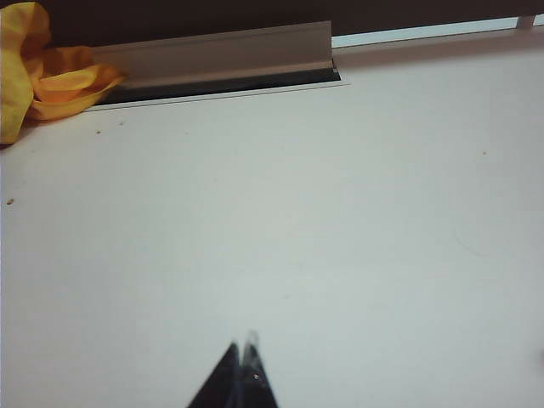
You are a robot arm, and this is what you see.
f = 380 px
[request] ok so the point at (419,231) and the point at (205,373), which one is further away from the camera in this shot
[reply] The point at (419,231)
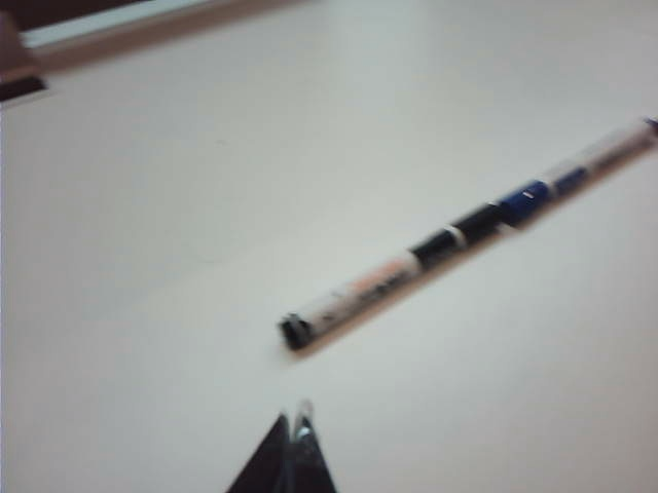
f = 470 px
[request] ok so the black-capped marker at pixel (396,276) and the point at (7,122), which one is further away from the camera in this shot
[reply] The point at (7,122)
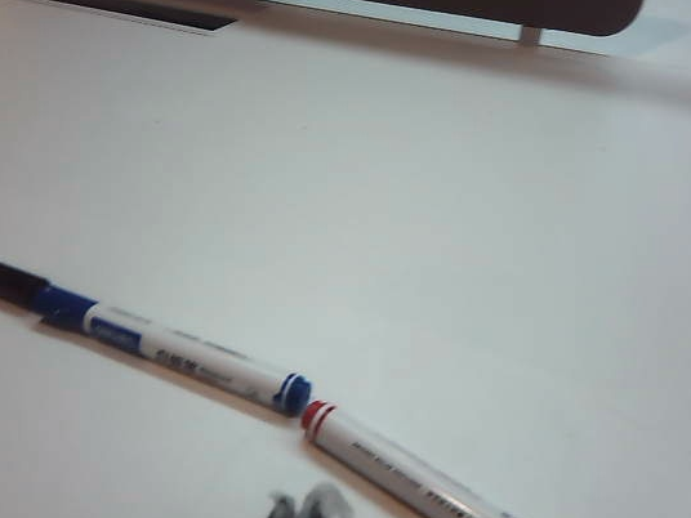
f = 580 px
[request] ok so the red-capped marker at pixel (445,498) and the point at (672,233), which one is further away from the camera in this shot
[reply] The point at (672,233)
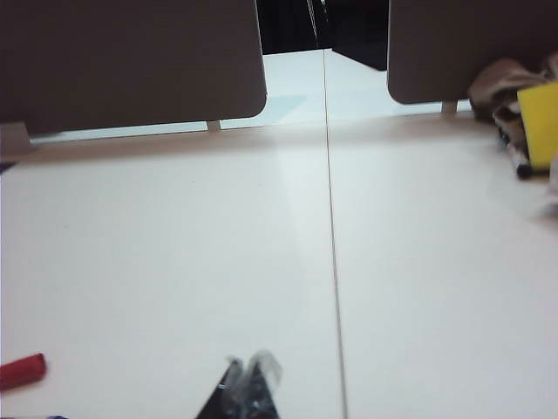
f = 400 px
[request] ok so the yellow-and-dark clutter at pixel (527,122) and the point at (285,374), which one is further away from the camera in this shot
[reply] The yellow-and-dark clutter at pixel (527,122)
